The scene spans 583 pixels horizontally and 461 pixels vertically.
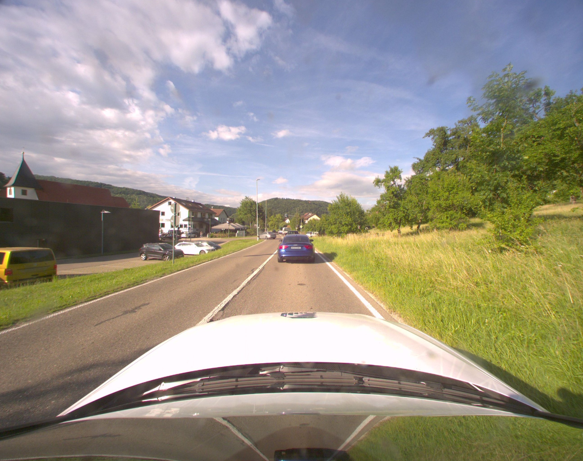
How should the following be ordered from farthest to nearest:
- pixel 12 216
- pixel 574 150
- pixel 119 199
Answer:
1. pixel 119 199
2. pixel 12 216
3. pixel 574 150

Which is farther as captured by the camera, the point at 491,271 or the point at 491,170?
the point at 491,170

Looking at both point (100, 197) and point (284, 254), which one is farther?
point (100, 197)

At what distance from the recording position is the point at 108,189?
2867 inches

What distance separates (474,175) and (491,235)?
219 centimetres

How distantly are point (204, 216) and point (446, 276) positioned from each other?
6825cm

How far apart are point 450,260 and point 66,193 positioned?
88957 millimetres

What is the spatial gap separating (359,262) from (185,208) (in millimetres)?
57073

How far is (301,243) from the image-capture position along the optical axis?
386 inches

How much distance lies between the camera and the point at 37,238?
21.4 meters

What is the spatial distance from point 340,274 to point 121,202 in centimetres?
9084

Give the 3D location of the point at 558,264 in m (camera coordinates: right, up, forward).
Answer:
(5.89, -0.74, 4.68)

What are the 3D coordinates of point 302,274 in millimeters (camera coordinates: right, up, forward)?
(396, -1489, 7413)

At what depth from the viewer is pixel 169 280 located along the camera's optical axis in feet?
23.0

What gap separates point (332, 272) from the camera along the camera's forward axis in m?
7.87

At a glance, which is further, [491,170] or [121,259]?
[121,259]

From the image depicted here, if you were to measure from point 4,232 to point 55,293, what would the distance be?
22197 millimetres

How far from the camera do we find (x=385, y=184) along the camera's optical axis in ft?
78.9

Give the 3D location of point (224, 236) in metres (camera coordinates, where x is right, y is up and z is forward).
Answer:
(-16.57, -1.45, 55.22)

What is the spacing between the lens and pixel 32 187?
187ft

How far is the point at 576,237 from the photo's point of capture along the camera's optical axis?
701cm

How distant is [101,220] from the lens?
80.1 feet

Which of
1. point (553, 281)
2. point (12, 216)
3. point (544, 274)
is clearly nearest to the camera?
point (553, 281)
